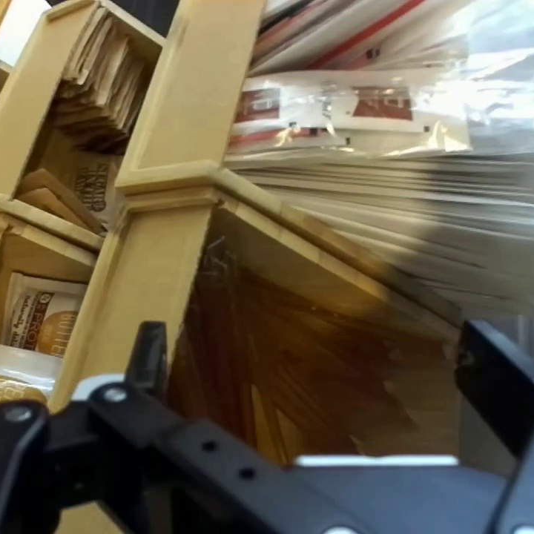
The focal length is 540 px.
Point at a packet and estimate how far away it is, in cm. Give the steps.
Pixel: (42, 305)
Edge pixels: (36, 349), (48, 279)
Size in pixels = sqrt((48 - 36)^2 + (349 - 279)^2) = 71 px
Physical size: about 4.3 cm
Depth = focal length * physical size / size in pixels = 540 * 4.3 / 71 = 32.7 cm
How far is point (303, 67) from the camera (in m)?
0.253
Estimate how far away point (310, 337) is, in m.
0.271
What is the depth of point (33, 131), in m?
0.300
